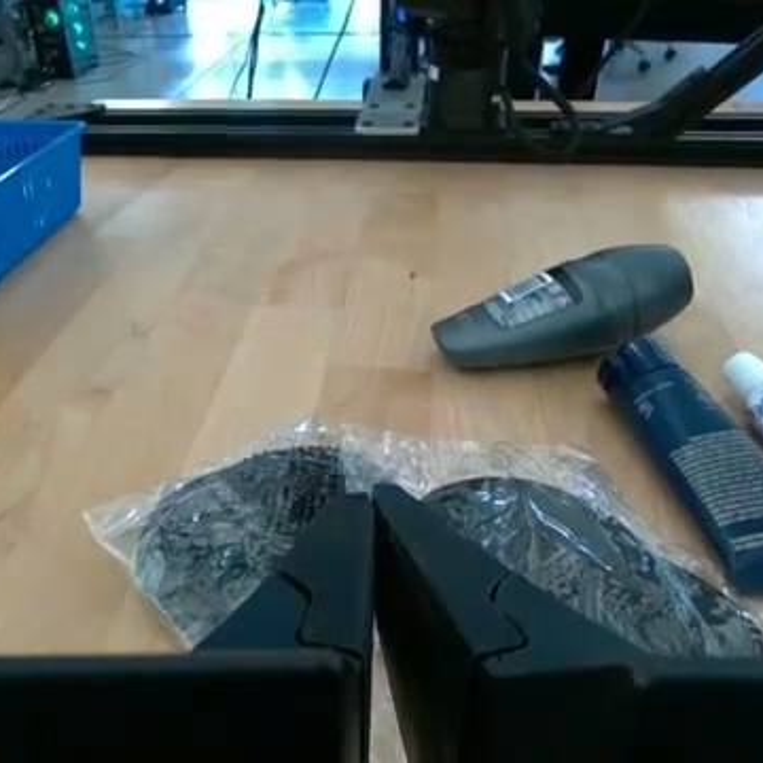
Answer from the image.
Question: When adding a border on one side to centre the dark blue tube located at (708, 458), which side gets the border, right or left?
Answer: right

Question: If a horizontal line sweeps up the photo from its bottom edge, which would it touch first, the dark blue tube located at (708, 458) or the dark grey bottle located at (564, 304)?
Answer: the dark blue tube

Question: If the dark grey bottle located at (564, 304) stays put and the dark blue tube located at (708, 458) is nudged sideways toward it, is the dark blue tube located at (708, 458) nudged right or left?
Answer: left

Question: One statement says the dark grey bottle located at (564, 304) is right of the image centre; another says it is left. Which should be accepted, the first or the second?
Answer: the first

